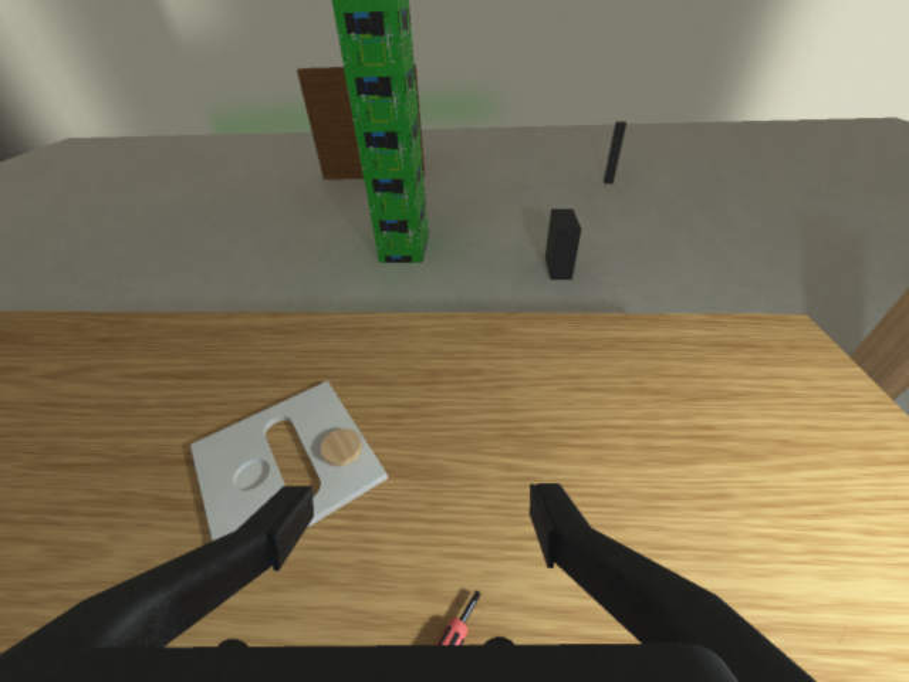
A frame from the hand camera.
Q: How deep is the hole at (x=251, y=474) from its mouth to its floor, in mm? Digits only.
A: 8
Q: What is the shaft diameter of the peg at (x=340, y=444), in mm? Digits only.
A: 54
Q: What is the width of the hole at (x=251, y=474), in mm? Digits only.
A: 47
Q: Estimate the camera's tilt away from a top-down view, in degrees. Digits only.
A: 49
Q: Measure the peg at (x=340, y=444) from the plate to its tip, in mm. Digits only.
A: 11
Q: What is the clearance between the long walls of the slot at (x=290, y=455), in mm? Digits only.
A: 41
